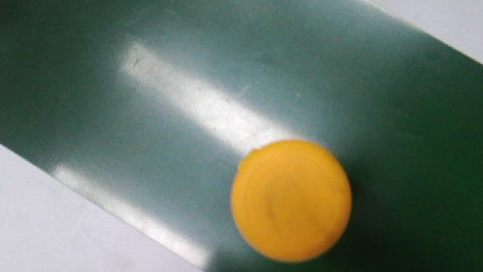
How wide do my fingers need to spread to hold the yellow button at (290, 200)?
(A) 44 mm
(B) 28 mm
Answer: (A) 44 mm
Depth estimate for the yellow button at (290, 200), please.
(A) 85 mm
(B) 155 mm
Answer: (B) 155 mm
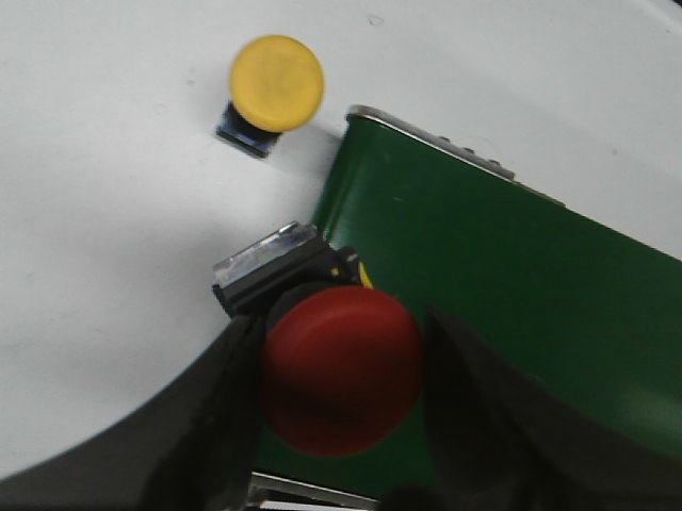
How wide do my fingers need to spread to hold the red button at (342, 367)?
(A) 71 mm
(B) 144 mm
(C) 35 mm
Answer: (C) 35 mm
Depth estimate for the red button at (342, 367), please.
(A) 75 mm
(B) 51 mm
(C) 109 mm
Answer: (C) 109 mm
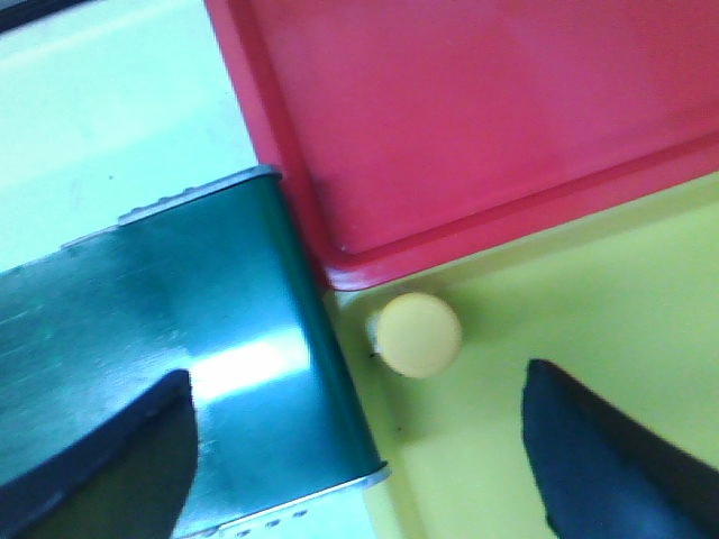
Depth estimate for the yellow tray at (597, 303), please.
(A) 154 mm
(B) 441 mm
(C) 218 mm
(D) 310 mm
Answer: (D) 310 mm
